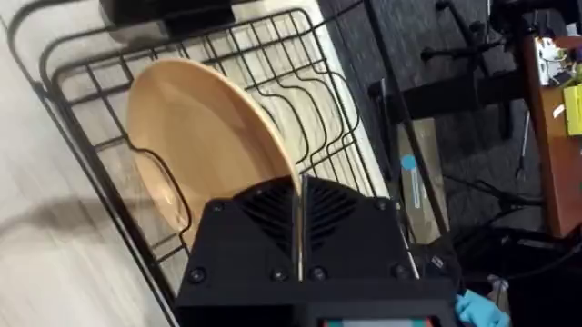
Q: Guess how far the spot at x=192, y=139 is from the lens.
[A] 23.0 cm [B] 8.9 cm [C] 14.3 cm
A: [A]
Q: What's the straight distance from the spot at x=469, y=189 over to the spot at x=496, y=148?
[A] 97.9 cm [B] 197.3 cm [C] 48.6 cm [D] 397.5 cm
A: [C]
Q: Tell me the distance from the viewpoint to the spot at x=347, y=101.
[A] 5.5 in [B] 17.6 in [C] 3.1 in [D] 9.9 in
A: [B]
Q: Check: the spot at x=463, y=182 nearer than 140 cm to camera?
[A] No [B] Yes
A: [A]
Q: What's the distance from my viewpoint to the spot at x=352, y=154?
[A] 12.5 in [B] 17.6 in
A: [B]
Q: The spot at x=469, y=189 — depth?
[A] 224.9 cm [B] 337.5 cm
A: [A]
